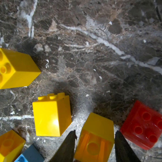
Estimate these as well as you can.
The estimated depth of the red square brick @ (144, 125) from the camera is 8.8 centimeters.
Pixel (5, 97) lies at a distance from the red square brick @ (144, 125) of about 21.1 centimeters.
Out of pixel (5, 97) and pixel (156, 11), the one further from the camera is pixel (5, 97).
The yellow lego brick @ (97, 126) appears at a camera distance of 9.4 centimeters.
